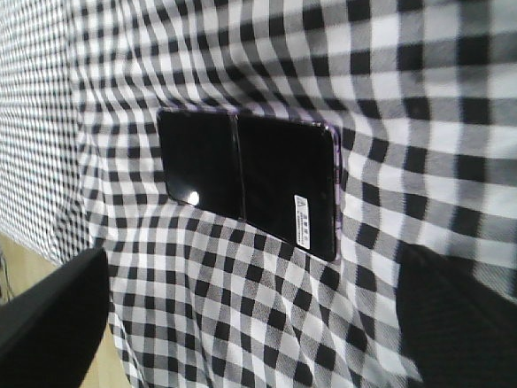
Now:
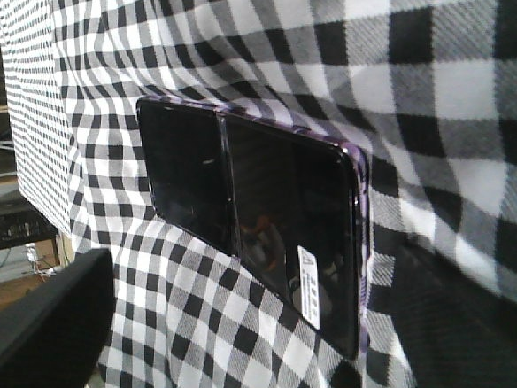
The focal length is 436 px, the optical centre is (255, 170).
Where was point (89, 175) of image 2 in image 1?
[110, 172]
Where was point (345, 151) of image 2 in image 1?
[325, 127]
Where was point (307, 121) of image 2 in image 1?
[300, 114]
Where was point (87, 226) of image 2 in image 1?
[104, 216]
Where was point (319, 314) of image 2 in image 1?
[309, 238]
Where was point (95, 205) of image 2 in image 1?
[114, 196]
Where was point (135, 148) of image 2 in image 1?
[152, 148]
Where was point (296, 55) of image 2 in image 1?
[298, 72]
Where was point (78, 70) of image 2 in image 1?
[101, 88]
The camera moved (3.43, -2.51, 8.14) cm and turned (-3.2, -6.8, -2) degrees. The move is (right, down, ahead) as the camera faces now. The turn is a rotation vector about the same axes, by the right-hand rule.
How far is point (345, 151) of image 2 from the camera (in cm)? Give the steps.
Same point in image 1: (325, 127)
Lens distortion: small
Without the rotation = (325, 127) rotated by (3.2, 6.8, 2) degrees = (382, 104)
Parallax in y = 104 - 151 = -47 px
Pixels from centre = 104 - 170 = -66 px
Depth = (focal length * move down - pixels from centre * move ahead) / parallax = (436 * (-2.51) - (-66) * 8.14) / (-47) = (-1094.36 - (-537.24)) / (-47) = -557.12 / (-47) = 11.9 cm
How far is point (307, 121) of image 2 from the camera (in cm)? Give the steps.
Same point in image 1: (300, 114)
Lens distortion: small
Without the rotation = (300, 114) rotated by (3.2, 6.8, 2) degrees = (356, 90)
Parallax in x = 356 - 307 = 49 px
Pixels from centre = 356 - 255 = 101 px
Depth = (focal length * move right - pixels from centre * move ahead) / parallax = (436 * 3.43 - 101 * 8.14) / 49 = (1495.48 - 822.14) / 49 = 673.34 / 49 = 13.7 cm
